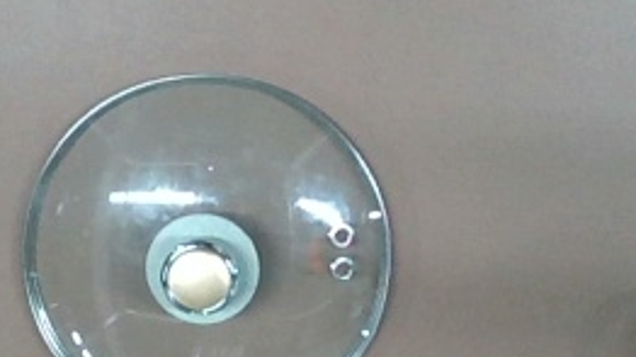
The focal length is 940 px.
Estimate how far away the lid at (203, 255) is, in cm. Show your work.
Physical span ≈ 23.8 cm
Edge pixels: (25, 255), (389, 255)
Span in the image = 389 − 25 = 364 px
Distance from the camera = focal length × physical span ÷ span in the image = 940 × 23.8 ÷ 364 = 61.5 cm
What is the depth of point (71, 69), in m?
0.606
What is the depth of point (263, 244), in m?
0.611
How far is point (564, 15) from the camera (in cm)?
57.6
